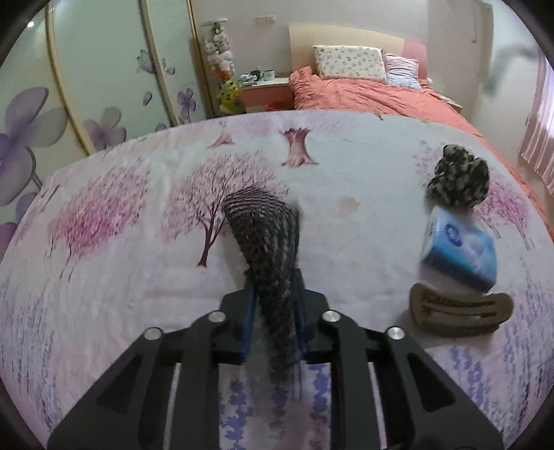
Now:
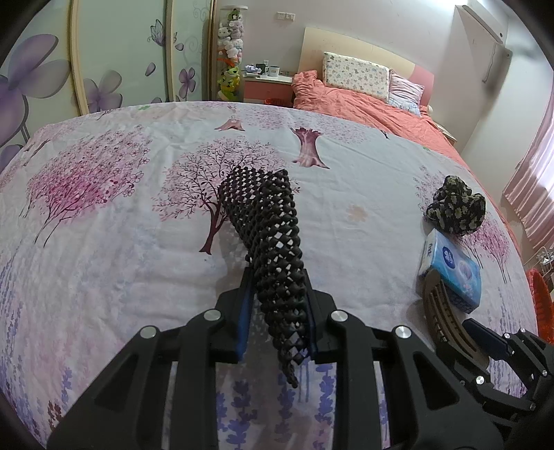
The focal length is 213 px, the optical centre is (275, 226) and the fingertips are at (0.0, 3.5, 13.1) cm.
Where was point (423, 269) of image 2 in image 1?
[426, 252]
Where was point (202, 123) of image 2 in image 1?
[195, 145]
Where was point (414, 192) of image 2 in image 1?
[414, 170]
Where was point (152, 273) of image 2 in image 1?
[158, 290]
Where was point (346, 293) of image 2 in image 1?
[339, 288]
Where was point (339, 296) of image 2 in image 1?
[333, 292]
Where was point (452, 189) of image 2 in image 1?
[451, 159]
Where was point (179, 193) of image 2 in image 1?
[177, 215]
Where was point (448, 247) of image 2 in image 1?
[453, 224]
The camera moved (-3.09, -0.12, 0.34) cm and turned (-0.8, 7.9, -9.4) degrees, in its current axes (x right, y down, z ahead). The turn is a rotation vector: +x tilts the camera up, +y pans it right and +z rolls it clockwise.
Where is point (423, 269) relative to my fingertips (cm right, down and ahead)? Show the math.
In image 1: (426, 252)
Lens distortion: too large to triangulate
Estimated depth ≈ 13.8 cm
Right of the camera ≈ 11.8 cm
Down from the camera ≈ 3.5 cm
From the fingertips = (right, down, depth) - fingertips = (11.8, 3.5, 13.8) - (0.0, 3.5, 13.1) = (11.8, 0.0, 0.7) cm
Between the fingers? no
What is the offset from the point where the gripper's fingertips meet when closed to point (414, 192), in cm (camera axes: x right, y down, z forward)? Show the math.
In image 1: (414, 170)
Lens distortion: noticeable, but triangulation still works here
Without the rotation = (414, 170) rotated by (0.8, -7.9, 9.4) degrees = (383, 191)
Parallax in x = 383 - 414 = -31 px
Pixels from centre = 383 - 275 = 108 px
Depth = (focal length * move right - pixels from centre * move ahead) / parallax = (213 * (-3.09) - 108 * 0.34) / (-31) = (-658.17 - 36.72) / (-31) = -694.89 / (-31) = 22.4 cm
Right of the camera ≈ 17.4 cm
Down from the camera ≈ -4.3 cm
From the fingertips = (right, down, depth) - fingertips = (17.4, -4.3, 22.4) - (0.0, 3.5, 13.1) = (17.4, -7.8, 9.3) cm
Between the fingers? no
